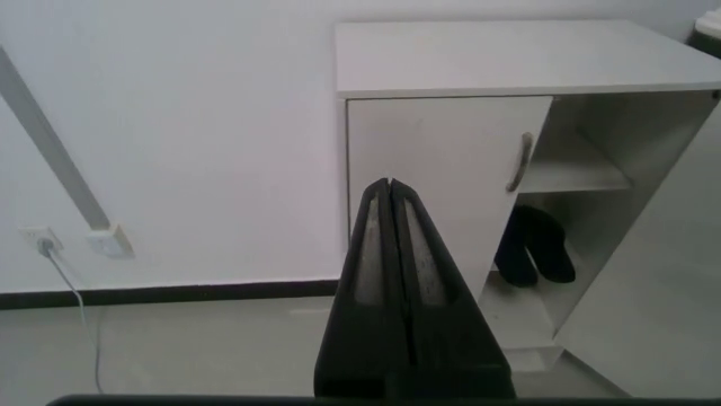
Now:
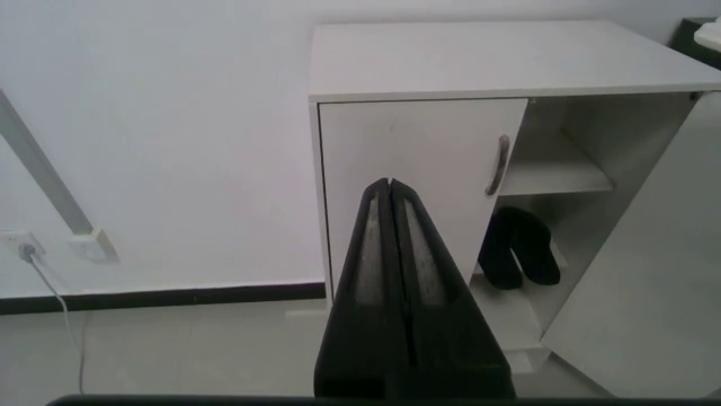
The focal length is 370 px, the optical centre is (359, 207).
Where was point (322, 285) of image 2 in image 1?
[336, 283]
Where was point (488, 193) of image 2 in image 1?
[509, 190]
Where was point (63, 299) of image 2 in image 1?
[80, 294]
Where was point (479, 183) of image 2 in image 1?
[500, 180]
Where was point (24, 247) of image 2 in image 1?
[42, 242]
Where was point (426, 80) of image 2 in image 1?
[451, 78]
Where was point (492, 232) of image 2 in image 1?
[507, 231]
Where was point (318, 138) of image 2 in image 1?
[344, 134]
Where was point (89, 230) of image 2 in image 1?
[106, 226]
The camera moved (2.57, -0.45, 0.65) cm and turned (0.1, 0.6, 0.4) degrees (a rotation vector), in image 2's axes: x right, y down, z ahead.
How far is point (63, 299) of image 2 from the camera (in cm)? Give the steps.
Same point in image 1: (80, 294)
Lens distortion: small
With the camera's turn undone = (80, 294) rotated by (-0.1, -0.6, -0.4) degrees = (74, 297)
Disparity in x = 74 − 63 = 11 px
Pixels from centre = 74 − 359 = -285 px
Depth = (focal length × move right − pixels from centre × move ahead) / disparity = (370 × 2.57 − (-285) × 0.65) / 11 = (950.9 − (-185.25)) / 11 = 1136.15 / 11 = 103.3 cm
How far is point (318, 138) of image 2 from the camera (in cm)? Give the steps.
Same point in image 1: (344, 134)
Lens distortion: small
With the camera's turn undone = (344, 134) rotated by (-0.1, -0.6, -0.4) degrees = (340, 135)
Disparity in x = 340 − 318 = 22 px
Pixels from centre = 340 − 359 = -19 px
Depth = (focal length × move right − pixels from centre × move ahead) / disparity = (370 × 2.57 − (-19) × 0.65) / 22 = (950.9 − (-12.35)) / 22 = 963.25 / 22 = 43.8 cm
